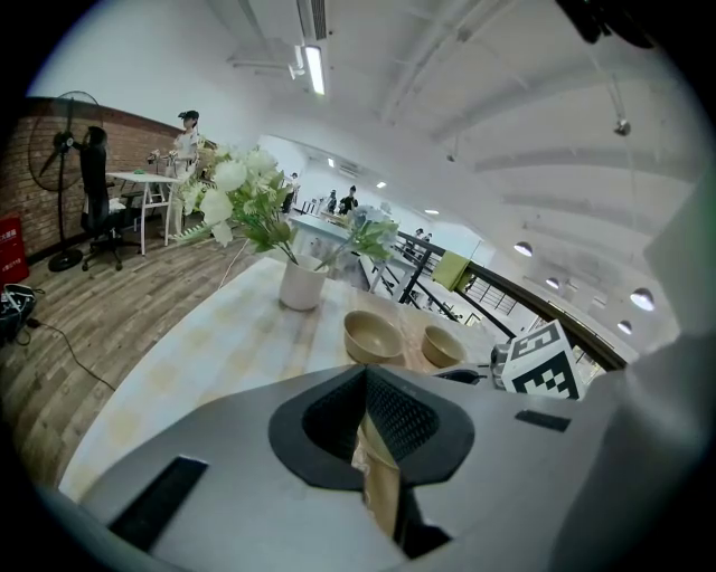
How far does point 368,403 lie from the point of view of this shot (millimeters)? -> 95 mm
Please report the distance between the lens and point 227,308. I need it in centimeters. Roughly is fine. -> 24 cm
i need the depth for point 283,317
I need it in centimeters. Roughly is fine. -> 28 cm
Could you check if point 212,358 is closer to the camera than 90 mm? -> no
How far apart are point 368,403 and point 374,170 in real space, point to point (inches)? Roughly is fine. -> 169 in
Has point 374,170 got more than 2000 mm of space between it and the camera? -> yes
